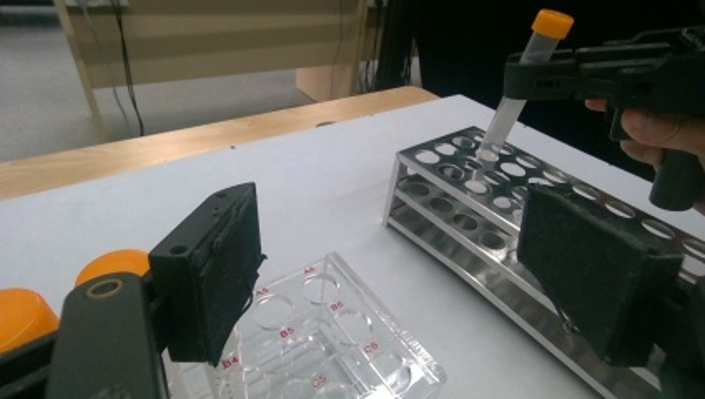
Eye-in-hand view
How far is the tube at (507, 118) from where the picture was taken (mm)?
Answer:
254
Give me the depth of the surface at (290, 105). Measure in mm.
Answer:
2114
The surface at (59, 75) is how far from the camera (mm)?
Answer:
2173
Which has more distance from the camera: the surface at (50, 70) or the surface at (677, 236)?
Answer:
surface at (50, 70)
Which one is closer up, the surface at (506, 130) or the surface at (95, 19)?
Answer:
surface at (506, 130)
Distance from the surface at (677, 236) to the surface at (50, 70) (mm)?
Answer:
2991
